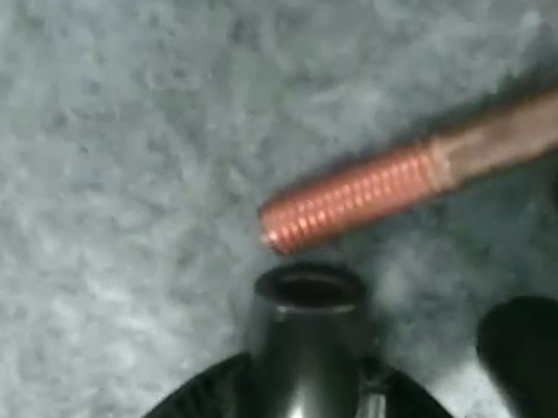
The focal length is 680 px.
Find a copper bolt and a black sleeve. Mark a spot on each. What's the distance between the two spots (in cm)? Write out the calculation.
Copper bolt: at (503, 154), depth ~ 11.2 cm
Black sleeve: at (304, 355), depth ~ 11.0 cm
Difference across the image ~ 4.6 cm
Depth difference = 11.2 - 11.0 = 0.2 cm
Total distance = sqrt(difference across the image**2 + depth difference**2) = sqrt(4.6**2 + 0.2**2) = 4.6 cm
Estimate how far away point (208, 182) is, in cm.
12.4
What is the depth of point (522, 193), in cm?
12.3
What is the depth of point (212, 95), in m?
0.12
